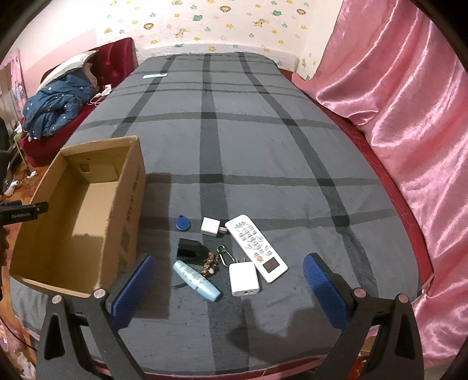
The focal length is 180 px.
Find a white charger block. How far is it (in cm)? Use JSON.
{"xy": [244, 279], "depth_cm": 26.3}
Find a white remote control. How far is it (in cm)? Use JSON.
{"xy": [256, 247], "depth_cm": 30.7}
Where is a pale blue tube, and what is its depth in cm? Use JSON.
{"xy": [196, 281], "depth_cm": 25.4}
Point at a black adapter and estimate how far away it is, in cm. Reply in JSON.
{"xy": [189, 248], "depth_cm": 28.1}
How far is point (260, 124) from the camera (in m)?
0.578
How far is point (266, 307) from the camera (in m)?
0.248
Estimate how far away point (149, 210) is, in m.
0.338
